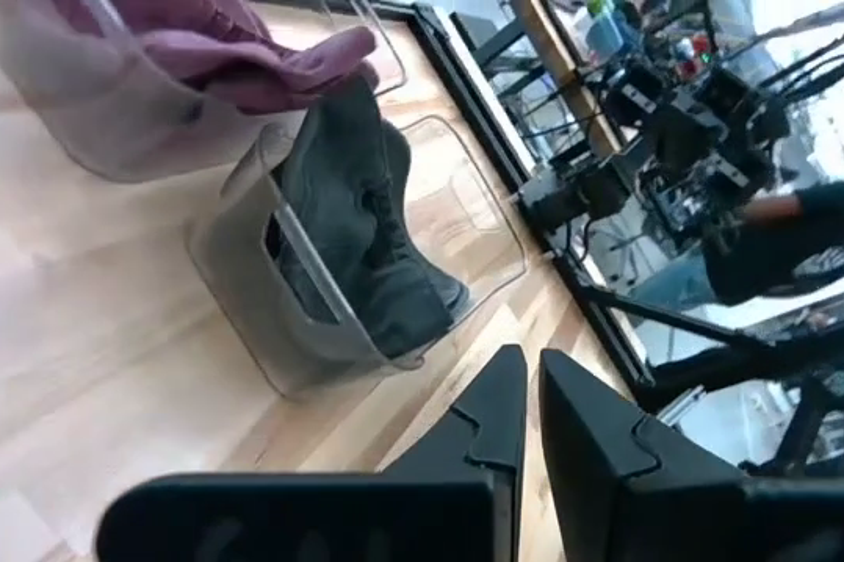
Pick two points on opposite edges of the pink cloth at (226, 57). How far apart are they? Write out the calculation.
True size ≈ 12.0 cm
Opposite edges: (149, 57), (364, 57)
Size in pixels = 364 - 149 = 215 px
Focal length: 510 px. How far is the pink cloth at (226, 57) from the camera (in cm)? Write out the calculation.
Distance = focal length * true size / size in pixels = 510 * 12.0 / 215 = 28.5 cm
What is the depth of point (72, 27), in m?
0.278
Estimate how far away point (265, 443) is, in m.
0.325
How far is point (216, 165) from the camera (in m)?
0.376
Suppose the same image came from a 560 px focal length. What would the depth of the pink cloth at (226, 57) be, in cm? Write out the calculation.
Distance = focal length * true size / size in pixels = 560 * 12.0 / 215 = 31.3 cm
